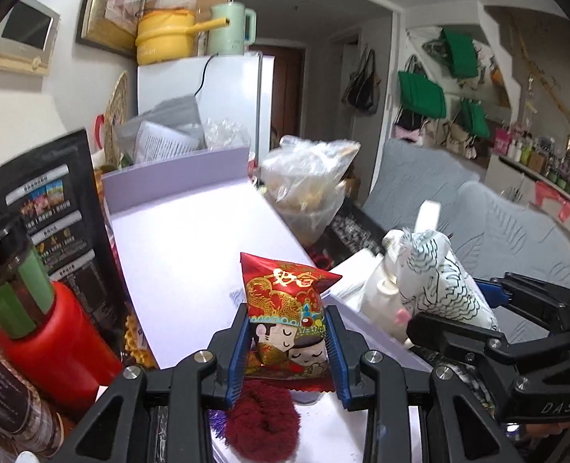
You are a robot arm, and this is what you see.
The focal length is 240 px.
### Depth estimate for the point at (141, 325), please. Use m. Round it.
0.20 metres

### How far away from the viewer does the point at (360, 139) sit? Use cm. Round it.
215 centimetres

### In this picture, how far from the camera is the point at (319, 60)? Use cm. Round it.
280 centimetres

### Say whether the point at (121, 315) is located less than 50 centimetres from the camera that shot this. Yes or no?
Yes

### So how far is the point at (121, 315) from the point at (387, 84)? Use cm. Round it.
204 centimetres

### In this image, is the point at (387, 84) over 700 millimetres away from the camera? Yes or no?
Yes

